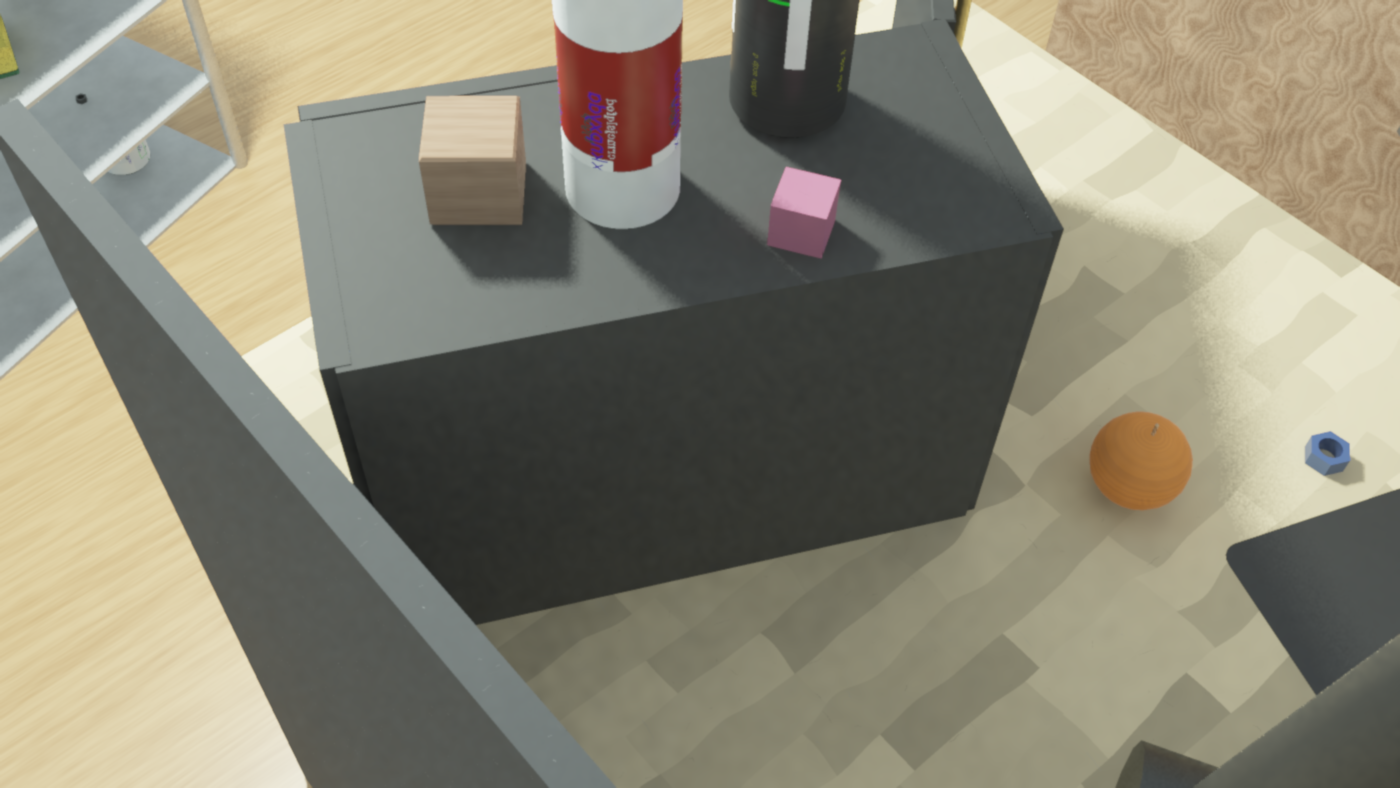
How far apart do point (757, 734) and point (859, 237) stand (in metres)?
0.312

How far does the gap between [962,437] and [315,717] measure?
0.553 meters

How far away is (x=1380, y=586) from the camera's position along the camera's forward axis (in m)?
0.948

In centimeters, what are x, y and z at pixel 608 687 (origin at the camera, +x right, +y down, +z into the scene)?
(-5.6, 17.8, 89.3)

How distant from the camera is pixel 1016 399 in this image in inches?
40.65

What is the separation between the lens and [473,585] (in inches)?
34.56

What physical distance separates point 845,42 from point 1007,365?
0.212 metres

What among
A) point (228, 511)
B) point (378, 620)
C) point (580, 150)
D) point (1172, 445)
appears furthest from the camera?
point (1172, 445)

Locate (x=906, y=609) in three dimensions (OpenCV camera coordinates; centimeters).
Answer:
(13.1, 13.6, 93.0)

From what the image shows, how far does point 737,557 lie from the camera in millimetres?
936

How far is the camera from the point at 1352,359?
1.062 metres

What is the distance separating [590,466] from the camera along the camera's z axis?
812 mm

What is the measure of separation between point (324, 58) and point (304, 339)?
4.155 feet

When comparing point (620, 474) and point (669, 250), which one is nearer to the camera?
point (669, 250)

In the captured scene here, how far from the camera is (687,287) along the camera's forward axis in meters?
0.732

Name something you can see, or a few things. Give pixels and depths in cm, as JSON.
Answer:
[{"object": "nut", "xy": [1331, 446], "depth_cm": 100.7}, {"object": "cube", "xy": [473, 160], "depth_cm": 71.7}]

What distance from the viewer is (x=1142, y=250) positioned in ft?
3.679

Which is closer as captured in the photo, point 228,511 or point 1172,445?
point 228,511
